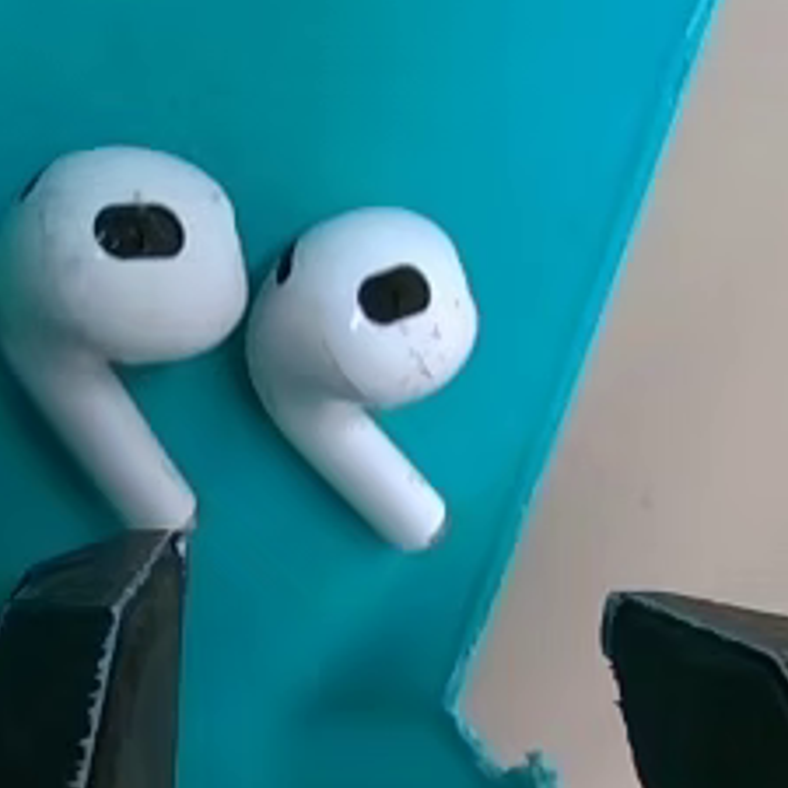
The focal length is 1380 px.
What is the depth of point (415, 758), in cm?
12.7
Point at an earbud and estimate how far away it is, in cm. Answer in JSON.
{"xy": [113, 264], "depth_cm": 9.2}
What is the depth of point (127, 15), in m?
0.096
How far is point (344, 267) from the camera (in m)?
0.102
